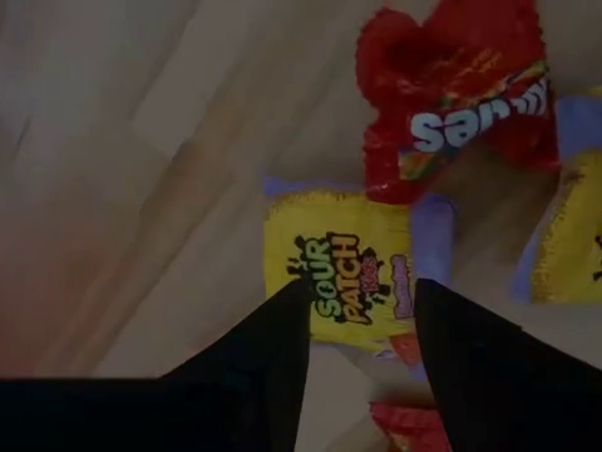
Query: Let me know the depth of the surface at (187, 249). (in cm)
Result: The distance between the lens and the surface at (187, 249) is 18.2 cm.
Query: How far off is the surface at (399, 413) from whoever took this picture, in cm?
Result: In camera coordinates, the surface at (399, 413) has a depth of 17.4 cm.
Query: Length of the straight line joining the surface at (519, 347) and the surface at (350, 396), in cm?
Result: Straight-line distance, the surface at (519, 347) to the surface at (350, 396): 13.0 cm.
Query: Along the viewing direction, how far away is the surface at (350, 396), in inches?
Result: The depth of the surface at (350, 396) is 7.2 in.
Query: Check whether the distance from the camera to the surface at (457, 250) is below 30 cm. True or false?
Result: true
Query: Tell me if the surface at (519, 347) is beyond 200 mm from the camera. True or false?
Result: false
